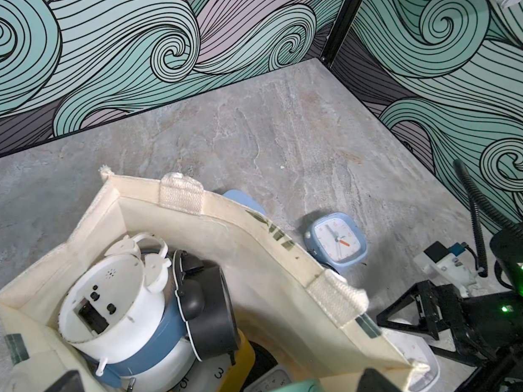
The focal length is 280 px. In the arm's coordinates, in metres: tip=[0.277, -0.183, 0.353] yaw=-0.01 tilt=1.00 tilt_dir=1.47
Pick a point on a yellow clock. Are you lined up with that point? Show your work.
Yellow clock: at (208, 389)
Spot straight below the gripper: (192, 387)
Error right in the picture ~ 0.017 m
Error up in the picture ~ -0.002 m
Picture right, in the arm's axes = (cos(yaw), sin(yaw)) = (cos(-0.01), sin(-0.01)) = (1.000, -0.010)
Picture up, in the arm's axes = (-sin(yaw), cos(yaw)) = (0.010, 1.000)
Move = error right * picture right + error up * picture up = 0.017 * (1.000, -0.010) + (-0.002) * (0.010, 1.000) = (0.017, -0.002) m
Target = tip + move = (0.277, -0.183) + (0.017, -0.002) = (0.294, -0.185) m
Distance to move = sqrt(0.017**2 + (-0.002)**2) = 0.017 m
Lined up (within 0.02 m)? 0.017 < 0.02, so yes
